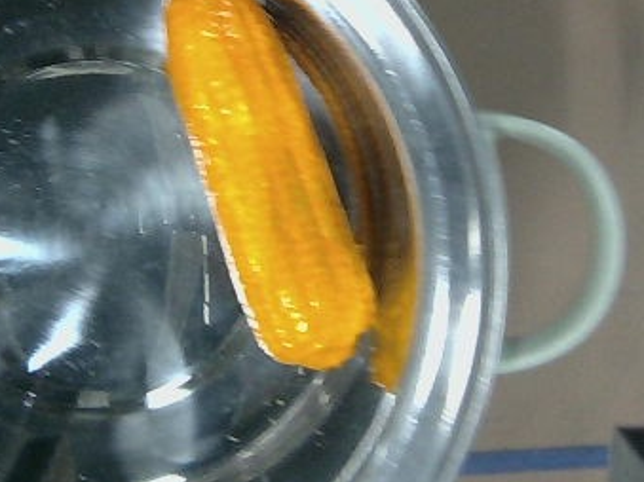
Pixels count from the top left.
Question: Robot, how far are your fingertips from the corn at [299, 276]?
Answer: 11 cm in a straight line.

